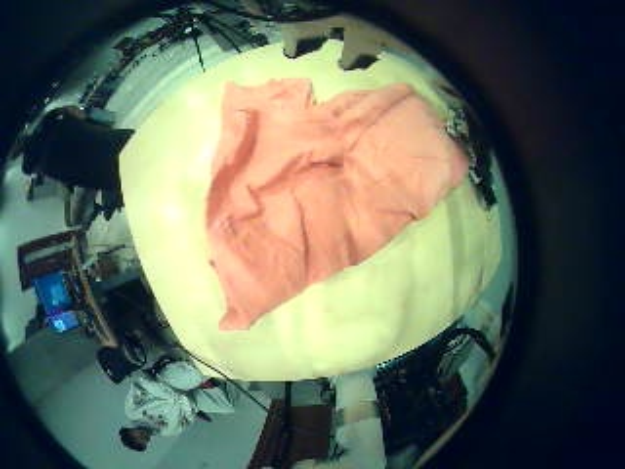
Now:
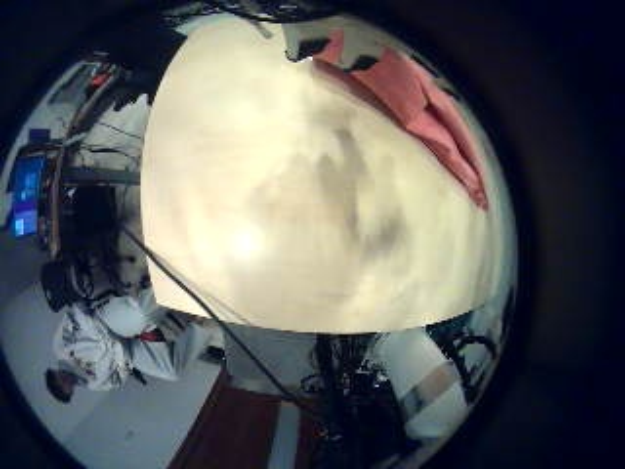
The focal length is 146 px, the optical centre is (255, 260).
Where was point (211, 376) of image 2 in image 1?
[264, 400]
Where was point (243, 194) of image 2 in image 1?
[218, 339]
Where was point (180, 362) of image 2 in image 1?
[234, 397]
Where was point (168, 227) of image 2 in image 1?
[196, 348]
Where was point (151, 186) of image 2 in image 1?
[178, 331]
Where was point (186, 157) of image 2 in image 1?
[188, 323]
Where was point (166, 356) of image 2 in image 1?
[222, 396]
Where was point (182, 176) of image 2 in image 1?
[191, 330]
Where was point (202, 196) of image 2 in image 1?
[203, 339]
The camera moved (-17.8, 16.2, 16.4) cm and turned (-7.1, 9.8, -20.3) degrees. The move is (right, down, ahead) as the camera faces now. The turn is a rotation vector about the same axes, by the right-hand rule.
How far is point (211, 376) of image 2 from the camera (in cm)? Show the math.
In image 1: (264, 400)
Lens distortion: too large to triangulate
Depth ≈ 109.4 cm
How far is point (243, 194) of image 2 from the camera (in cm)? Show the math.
In image 1: (218, 339)
Lens distortion: too large to triangulate
Depth ≈ 13.8 cm
